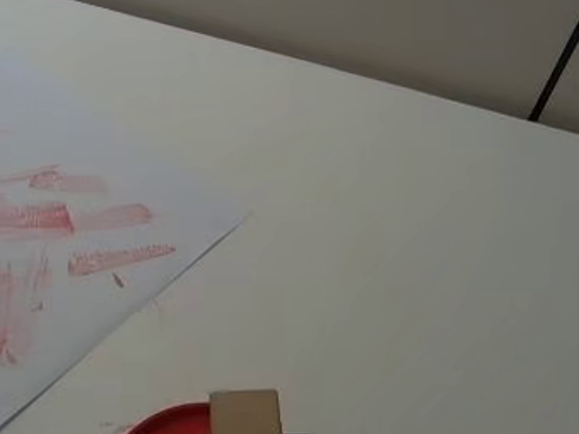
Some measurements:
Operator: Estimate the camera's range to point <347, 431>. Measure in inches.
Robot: Approximately 9.1 in.
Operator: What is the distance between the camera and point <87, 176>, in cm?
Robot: Approximately 29.8 cm.
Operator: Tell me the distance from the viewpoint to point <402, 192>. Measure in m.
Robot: Approximately 0.326 m.
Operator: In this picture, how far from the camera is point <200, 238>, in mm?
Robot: Approximately 287 mm.
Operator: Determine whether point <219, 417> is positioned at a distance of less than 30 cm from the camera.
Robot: Yep.
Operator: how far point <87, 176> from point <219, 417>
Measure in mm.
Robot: Approximately 172 mm.
